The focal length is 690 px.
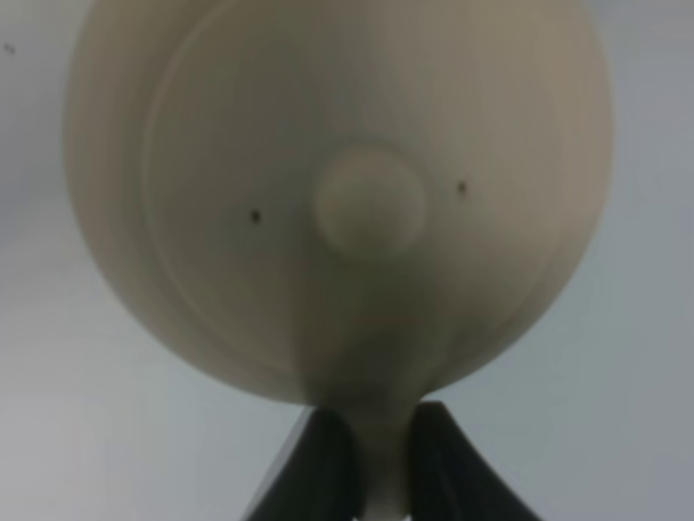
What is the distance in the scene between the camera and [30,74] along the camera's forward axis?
0.586 feet

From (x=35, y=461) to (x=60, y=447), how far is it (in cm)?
1.2

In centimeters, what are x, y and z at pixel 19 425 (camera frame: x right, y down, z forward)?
(-12.5, 6.3, 26.8)

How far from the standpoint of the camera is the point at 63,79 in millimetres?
185

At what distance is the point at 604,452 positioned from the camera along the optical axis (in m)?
0.306

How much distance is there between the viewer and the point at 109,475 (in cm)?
28.9

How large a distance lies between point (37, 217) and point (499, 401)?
0.610 ft

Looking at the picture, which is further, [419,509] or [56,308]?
[56,308]

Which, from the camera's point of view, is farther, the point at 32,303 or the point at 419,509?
the point at 32,303

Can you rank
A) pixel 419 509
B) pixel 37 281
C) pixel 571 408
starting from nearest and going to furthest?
1. pixel 419 509
2. pixel 37 281
3. pixel 571 408

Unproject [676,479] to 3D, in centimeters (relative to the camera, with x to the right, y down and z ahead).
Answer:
(15.0, 9.9, 31.7)

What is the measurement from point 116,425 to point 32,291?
0.074m

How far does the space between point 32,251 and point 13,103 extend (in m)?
0.053

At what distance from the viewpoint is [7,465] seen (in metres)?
0.277

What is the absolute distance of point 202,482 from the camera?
0.293 meters

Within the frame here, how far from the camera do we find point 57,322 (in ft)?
0.798

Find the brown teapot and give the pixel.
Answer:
(340, 192)

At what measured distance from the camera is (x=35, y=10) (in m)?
0.169
